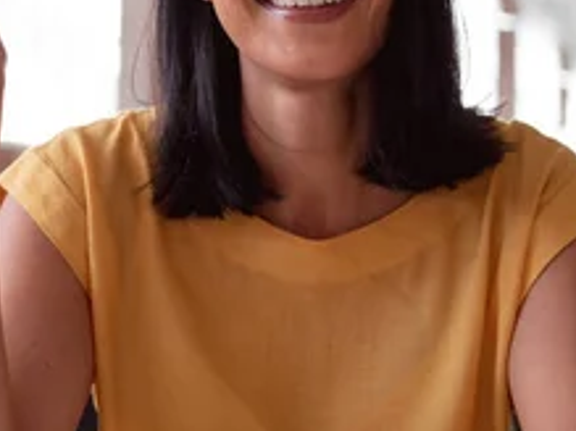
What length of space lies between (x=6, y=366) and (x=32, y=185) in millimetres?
205

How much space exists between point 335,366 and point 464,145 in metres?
0.23

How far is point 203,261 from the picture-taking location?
3.91 ft

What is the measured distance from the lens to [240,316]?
1175 millimetres

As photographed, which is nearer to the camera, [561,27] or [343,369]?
[343,369]

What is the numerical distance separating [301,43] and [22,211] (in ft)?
0.85

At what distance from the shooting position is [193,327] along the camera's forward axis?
117 centimetres

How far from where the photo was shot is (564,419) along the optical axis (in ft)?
3.59

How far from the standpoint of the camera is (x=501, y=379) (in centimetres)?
117

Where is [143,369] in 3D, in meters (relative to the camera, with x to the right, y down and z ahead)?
(-0.11, 0.12, 1.16)

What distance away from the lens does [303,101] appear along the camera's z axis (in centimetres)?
127

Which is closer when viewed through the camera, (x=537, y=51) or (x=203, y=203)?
(x=203, y=203)

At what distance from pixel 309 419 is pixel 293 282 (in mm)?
108

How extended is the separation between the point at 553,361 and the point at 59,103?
270 cm

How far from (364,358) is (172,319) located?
0.50 feet

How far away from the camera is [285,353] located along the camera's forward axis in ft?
3.82

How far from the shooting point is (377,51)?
131 centimetres

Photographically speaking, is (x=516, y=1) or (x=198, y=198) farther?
(x=516, y=1)

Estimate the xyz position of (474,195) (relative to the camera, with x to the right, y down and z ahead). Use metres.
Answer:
(0.16, -0.02, 1.24)

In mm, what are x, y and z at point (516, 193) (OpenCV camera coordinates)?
(187, -18, 1210)

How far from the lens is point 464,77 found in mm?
1362
